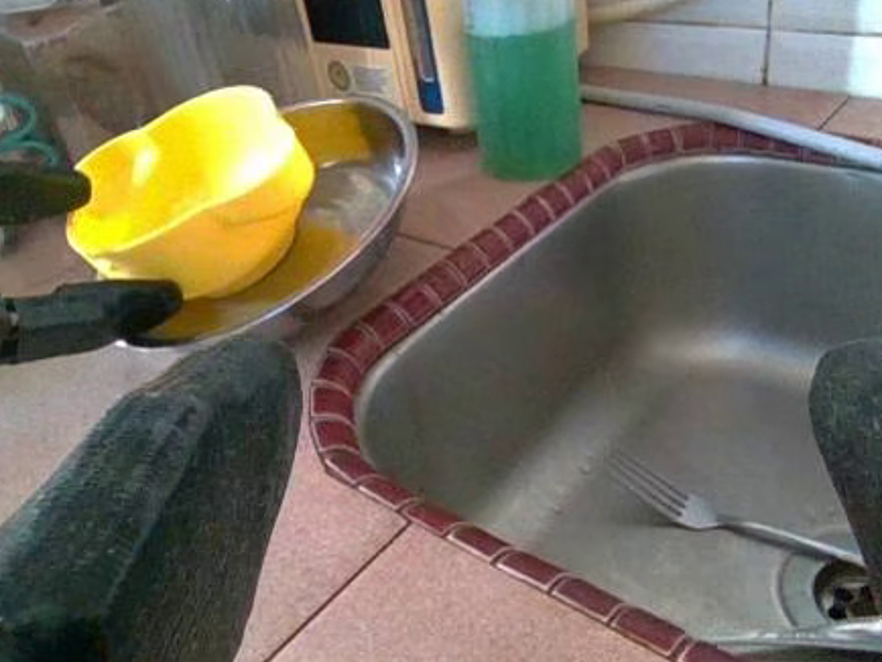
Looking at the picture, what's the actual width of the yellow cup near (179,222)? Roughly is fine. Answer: 10 cm
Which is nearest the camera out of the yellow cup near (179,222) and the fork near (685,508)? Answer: The yellow cup
